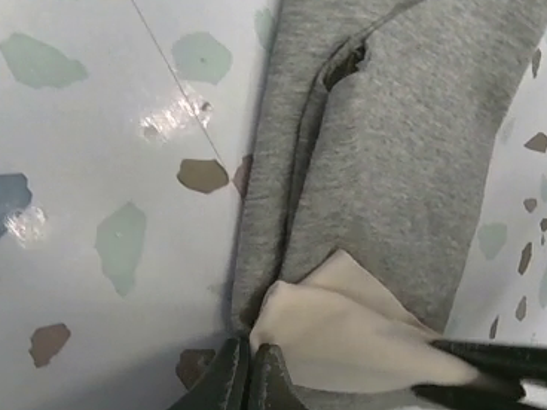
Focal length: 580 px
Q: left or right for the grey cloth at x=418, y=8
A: My answer: right.
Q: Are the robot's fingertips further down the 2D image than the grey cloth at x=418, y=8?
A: Yes.
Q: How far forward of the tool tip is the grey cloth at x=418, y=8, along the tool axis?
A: Around 3.1 in forward.
